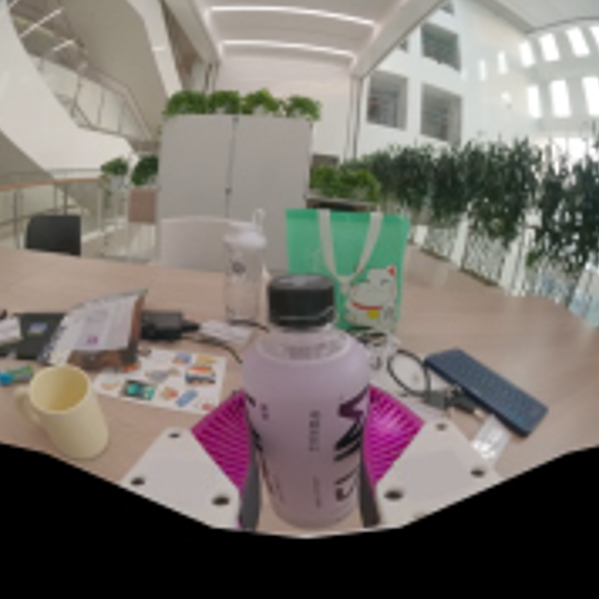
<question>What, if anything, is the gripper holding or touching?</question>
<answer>A light purple bottle with a black cap</answer>
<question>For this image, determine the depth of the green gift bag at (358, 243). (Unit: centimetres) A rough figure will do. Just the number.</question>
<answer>58</answer>
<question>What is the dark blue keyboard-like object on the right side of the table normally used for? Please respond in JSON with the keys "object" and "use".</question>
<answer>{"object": "keyboard", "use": "typing text and commands into a computer or similar device"}</answer>
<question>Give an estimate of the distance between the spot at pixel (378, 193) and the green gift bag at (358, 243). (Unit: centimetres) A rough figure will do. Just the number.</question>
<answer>262</answer>
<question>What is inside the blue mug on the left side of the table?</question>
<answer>The mug on the left side of the table is pale yellow, not blue, and its contents cannot be clearly seen.</answer>
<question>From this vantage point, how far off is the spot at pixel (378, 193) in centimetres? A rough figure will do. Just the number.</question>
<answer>289</answer>
